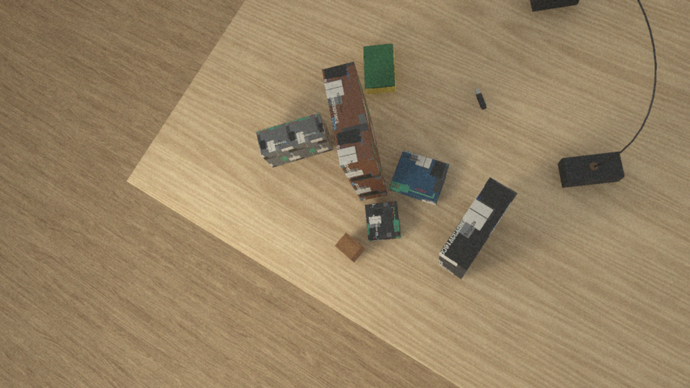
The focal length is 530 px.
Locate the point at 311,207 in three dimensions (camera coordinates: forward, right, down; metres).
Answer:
(1.224, -0.077, 0.031)

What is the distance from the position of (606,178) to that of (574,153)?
0.092 meters

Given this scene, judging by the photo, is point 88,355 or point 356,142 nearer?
point 356,142

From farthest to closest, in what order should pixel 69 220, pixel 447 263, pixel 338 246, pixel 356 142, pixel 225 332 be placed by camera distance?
pixel 69 220 → pixel 225 332 → pixel 338 246 → pixel 447 263 → pixel 356 142

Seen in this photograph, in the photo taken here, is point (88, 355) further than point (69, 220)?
No

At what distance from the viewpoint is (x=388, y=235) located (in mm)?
1152

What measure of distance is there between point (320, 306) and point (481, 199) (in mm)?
1087

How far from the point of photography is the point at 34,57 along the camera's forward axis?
94.20 inches

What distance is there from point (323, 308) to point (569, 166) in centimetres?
108.5

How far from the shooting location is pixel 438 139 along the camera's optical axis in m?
1.214

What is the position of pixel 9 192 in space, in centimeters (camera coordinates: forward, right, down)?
(224.7, -141.1, -0.5)

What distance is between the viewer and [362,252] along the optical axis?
1.173 meters

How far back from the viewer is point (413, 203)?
1188mm

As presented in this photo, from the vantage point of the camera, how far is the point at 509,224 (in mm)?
1144

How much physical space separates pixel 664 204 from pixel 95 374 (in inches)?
76.52

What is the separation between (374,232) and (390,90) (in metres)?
0.341

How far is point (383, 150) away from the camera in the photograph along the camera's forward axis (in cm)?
122.9

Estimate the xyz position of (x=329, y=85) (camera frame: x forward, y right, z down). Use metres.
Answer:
(0.979, -0.029, -0.200)

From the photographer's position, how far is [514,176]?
116.7 cm

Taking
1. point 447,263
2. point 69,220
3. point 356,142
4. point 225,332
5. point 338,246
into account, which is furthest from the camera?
point 69,220

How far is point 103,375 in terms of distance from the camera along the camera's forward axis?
1.995 metres

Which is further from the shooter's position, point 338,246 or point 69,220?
point 69,220

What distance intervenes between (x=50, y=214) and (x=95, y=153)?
1.000ft
